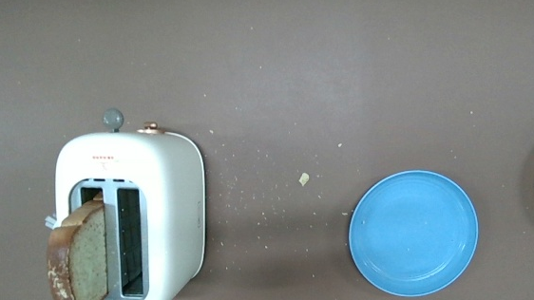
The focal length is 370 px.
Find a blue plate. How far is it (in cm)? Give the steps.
Position in the image: (412, 232)
Endpoints: (349, 233), (477, 233)
Span in pixels = 477 − 349 = 128 px
Real span ≈ 19.7 cm
Distance from the camera = focal length × real span ÷ span in pixels = 370 × 19.7 ÷ 128 = 56.9 cm
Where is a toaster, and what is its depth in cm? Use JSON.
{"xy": [146, 172], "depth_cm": 40.9}
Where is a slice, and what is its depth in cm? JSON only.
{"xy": [77, 273], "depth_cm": 36.2}
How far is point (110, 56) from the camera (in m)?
0.544
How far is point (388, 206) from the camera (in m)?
0.574
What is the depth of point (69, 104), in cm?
55.4
